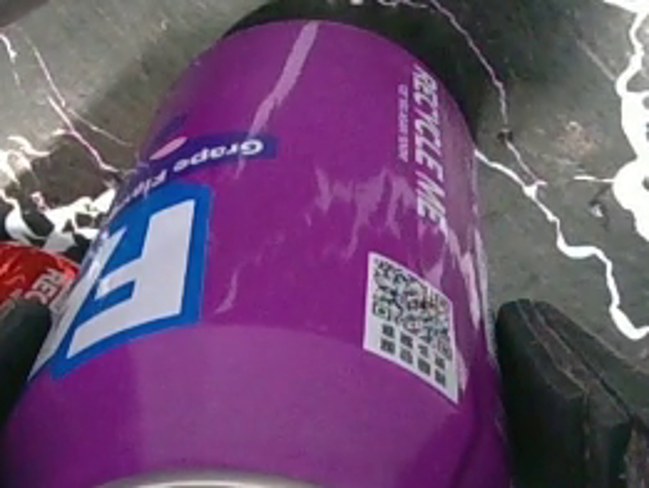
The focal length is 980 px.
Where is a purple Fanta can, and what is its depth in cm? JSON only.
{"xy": [254, 474], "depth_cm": 9.5}
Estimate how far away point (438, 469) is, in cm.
10.4
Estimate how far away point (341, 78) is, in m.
0.16
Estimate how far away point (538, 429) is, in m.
0.13
